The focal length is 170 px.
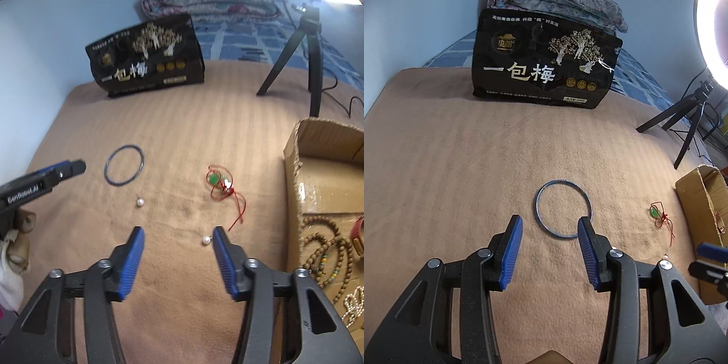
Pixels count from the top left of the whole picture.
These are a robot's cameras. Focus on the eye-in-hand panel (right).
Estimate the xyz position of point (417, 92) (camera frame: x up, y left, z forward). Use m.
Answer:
(0.167, 0.246, 0.227)

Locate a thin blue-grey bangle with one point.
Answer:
(563, 209)

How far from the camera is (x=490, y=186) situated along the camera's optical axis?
186 mm

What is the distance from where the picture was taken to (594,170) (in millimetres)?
233

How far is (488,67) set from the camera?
0.201 metres

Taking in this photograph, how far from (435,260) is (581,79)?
30.0 centimetres

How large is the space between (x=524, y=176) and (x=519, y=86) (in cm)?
14.9

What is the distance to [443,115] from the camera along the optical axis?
0.217 m

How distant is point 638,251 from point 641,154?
179 mm

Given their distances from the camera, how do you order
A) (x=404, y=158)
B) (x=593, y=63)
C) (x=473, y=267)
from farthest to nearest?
(x=593, y=63) → (x=404, y=158) → (x=473, y=267)

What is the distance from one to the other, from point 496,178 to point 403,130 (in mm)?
175

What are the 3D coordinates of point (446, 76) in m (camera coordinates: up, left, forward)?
(0.216, 0.209, 0.264)

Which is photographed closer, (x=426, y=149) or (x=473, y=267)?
(x=473, y=267)

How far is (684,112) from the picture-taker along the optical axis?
0.915 ft

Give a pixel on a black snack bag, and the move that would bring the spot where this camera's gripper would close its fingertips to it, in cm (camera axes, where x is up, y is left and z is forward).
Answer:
[545, 56], offset (22.1, 0.3, 8.0)

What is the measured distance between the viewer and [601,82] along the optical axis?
257mm

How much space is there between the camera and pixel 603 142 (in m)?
0.269

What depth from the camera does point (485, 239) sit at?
15.7 cm

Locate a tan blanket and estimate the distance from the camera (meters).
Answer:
[436, 168], 0.177 meters

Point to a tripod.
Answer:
(694, 122)

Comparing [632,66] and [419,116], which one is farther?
[632,66]
